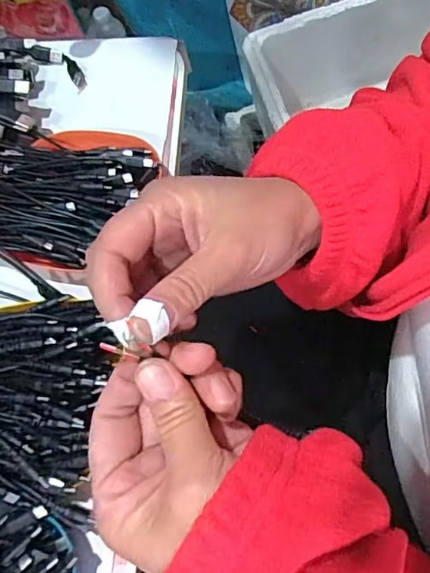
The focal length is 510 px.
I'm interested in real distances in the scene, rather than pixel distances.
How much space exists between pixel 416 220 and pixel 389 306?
6.8cm

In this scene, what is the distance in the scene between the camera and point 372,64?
2.682 feet

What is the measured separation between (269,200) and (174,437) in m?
0.12

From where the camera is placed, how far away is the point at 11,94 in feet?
1.64

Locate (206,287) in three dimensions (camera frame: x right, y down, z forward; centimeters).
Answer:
(-0.2, -0.1, 24.1)

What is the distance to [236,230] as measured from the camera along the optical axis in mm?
247

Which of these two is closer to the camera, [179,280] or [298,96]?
[179,280]

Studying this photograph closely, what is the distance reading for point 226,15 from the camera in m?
0.81

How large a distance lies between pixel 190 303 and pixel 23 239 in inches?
9.80

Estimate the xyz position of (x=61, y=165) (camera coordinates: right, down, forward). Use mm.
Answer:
(-130, -108, 458)

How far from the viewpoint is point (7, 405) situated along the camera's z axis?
0.38 meters

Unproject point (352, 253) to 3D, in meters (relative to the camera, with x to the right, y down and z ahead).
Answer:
(0.082, -0.020, 0.291)

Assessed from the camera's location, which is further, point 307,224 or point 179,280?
point 307,224

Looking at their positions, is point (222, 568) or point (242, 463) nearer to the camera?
point (222, 568)

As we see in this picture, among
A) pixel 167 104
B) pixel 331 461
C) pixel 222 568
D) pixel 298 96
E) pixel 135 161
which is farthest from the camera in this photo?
pixel 298 96

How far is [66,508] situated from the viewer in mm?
371

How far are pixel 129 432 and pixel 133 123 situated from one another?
14.06 inches

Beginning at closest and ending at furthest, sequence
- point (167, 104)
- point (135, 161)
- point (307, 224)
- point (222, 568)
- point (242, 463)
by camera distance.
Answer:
point (222, 568), point (242, 463), point (307, 224), point (135, 161), point (167, 104)

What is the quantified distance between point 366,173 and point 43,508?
0.966 ft

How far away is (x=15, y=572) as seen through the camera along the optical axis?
1.185 ft

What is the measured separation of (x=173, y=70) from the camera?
1.772 feet

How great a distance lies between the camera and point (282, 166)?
0.930 feet

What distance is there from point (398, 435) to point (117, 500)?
207 millimetres
